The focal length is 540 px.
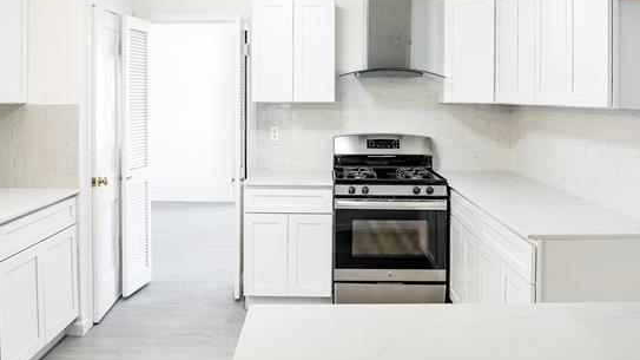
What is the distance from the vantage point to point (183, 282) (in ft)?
14.7

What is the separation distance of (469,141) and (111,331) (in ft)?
9.57

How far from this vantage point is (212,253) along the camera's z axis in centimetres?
534

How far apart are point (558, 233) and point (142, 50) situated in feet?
10.4

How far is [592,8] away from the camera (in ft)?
7.63

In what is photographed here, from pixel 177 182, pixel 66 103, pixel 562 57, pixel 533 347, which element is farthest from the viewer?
pixel 177 182

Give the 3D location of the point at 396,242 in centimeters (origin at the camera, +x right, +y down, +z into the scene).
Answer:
(52, 41, 377)

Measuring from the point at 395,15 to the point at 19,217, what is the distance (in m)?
2.77

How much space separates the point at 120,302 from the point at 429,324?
3.20 meters

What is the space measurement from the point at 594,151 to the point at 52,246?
3084mm

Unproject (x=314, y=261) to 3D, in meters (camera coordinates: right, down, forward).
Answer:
(-0.04, 0.55, 3.82)

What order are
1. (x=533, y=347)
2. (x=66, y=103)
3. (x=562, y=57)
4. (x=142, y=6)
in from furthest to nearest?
(x=142, y=6)
(x=66, y=103)
(x=562, y=57)
(x=533, y=347)

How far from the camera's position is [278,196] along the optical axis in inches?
148

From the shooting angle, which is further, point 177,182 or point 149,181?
point 177,182

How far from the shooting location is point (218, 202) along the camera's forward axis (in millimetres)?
7652

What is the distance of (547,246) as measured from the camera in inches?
94.2

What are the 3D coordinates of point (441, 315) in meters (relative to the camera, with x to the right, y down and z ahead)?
(0.31, 0.34, 1.43)

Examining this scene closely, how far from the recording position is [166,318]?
377 centimetres

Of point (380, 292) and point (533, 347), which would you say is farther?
point (380, 292)

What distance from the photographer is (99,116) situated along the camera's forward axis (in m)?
3.54

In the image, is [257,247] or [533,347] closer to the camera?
[533,347]

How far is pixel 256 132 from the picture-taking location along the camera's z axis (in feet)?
14.0

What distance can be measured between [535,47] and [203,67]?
534 cm
